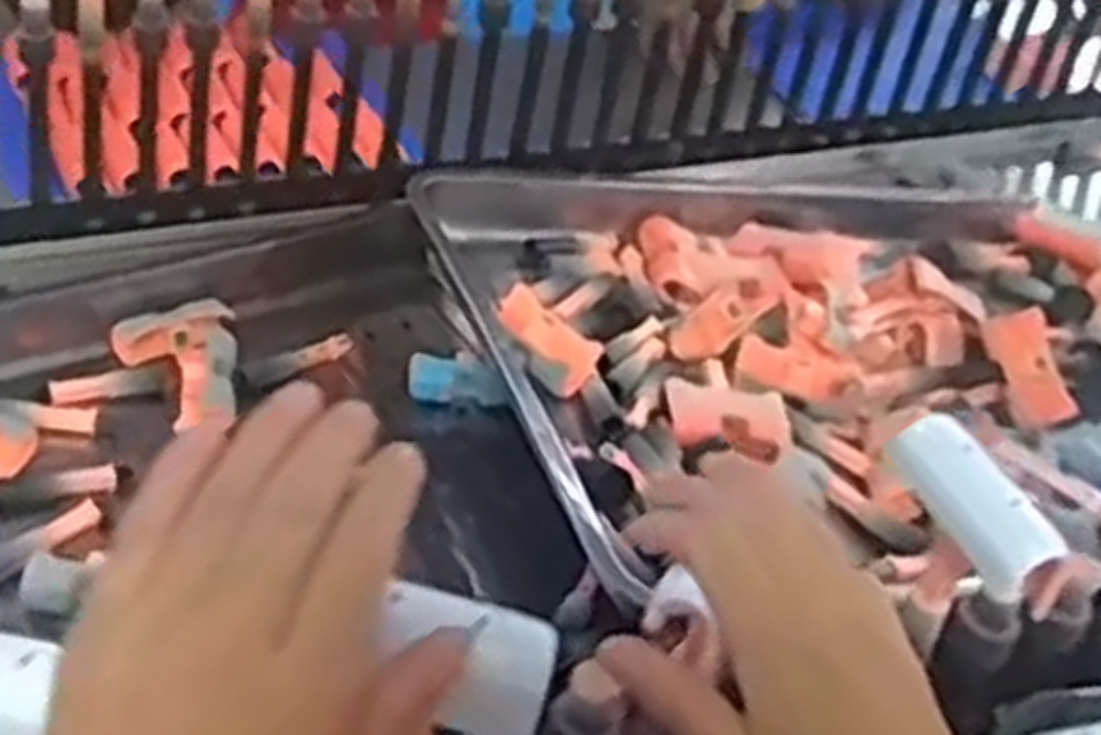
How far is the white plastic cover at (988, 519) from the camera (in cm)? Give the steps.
Opposite edges: (908, 422), (1031, 575)
Physical size: about 7.3 cm
Size in pixels = sqrt((1031 - 908)^2 + (575 - 422)^2) = 196 px
Focal length: about 1420 px
Depth = focal length * physical size / size in pixels = 1420 * 7.3 / 196 = 52.9 cm
